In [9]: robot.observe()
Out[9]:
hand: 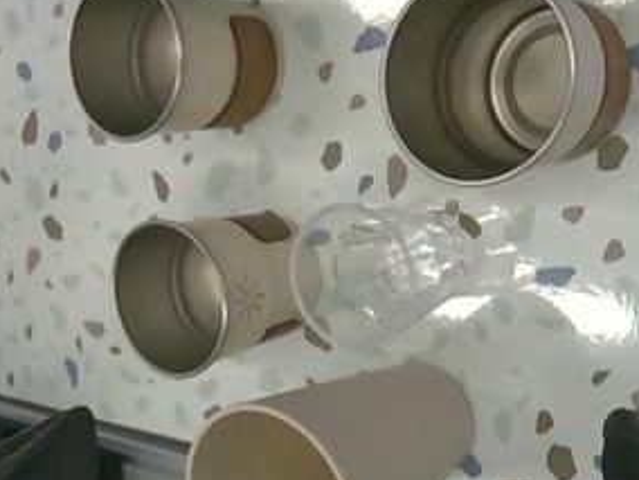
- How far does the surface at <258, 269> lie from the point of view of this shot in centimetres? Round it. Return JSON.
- {"value_cm": 43}
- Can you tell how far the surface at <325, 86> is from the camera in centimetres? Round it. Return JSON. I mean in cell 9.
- {"value_cm": 46}
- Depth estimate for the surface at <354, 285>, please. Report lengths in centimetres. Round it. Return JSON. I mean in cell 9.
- {"value_cm": 46}
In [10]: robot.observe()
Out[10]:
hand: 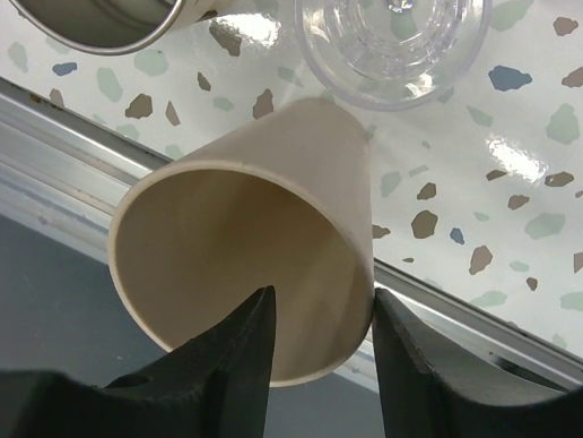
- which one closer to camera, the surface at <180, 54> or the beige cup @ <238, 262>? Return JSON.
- {"value": "beige cup @ <238, 262>"}
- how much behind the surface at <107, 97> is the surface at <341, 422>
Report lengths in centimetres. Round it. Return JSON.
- {"value_cm": 8}
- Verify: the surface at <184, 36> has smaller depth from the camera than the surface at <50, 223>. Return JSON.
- {"value": true}
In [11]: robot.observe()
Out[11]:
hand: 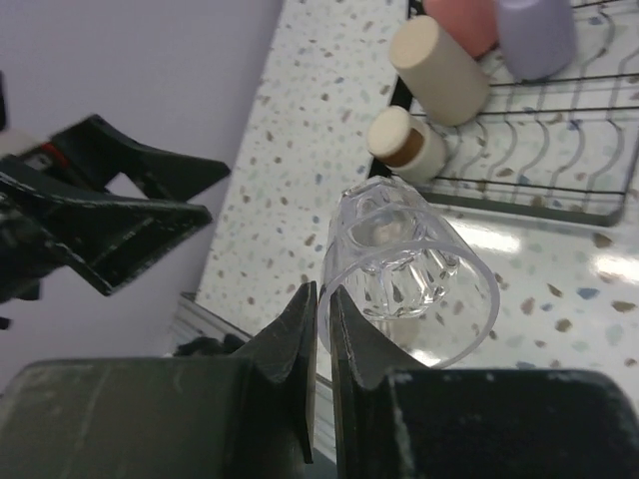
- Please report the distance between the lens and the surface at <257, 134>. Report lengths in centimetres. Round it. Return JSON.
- {"value_cm": 82}
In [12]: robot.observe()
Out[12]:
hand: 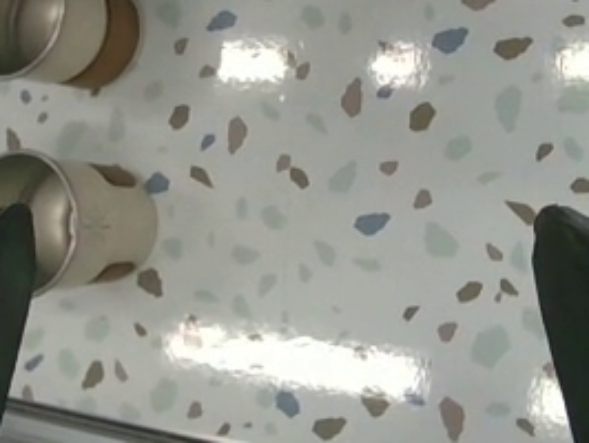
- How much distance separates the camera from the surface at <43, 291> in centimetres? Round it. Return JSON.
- {"value_cm": 44}
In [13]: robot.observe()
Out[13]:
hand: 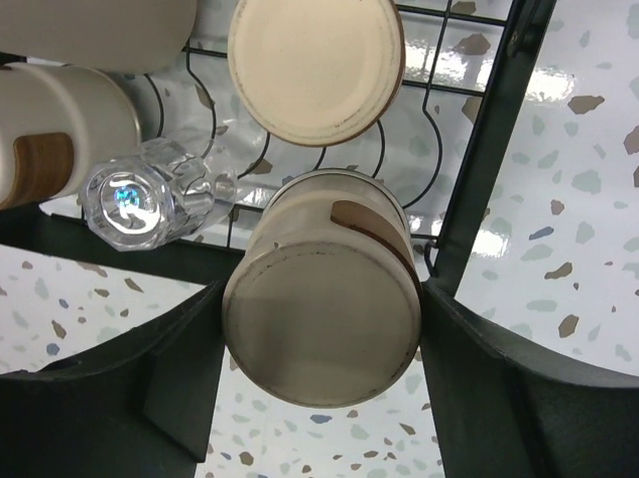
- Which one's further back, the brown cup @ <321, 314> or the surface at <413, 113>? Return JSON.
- {"value": "surface at <413, 113>"}
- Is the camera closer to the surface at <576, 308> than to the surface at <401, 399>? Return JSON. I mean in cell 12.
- {"value": true}
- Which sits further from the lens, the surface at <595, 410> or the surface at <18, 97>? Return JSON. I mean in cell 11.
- {"value": "surface at <18, 97>"}
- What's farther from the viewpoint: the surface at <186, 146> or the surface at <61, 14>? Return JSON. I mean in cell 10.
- {"value": "surface at <186, 146>"}
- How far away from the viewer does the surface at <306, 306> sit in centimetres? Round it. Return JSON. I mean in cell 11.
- {"value_cm": 11}
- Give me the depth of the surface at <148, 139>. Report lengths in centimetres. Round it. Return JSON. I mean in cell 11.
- {"value_cm": 74}
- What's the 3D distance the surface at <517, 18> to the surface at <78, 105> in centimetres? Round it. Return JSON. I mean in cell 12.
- {"value_cm": 27}
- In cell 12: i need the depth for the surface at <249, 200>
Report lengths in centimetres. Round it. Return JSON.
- {"value_cm": 49}
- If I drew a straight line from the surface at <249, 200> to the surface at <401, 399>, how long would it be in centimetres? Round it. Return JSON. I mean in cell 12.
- {"value_cm": 13}
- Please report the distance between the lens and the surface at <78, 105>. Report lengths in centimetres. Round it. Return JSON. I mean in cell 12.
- {"value_cm": 54}
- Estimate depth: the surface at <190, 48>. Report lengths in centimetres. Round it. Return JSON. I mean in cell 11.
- {"value_cm": 76}
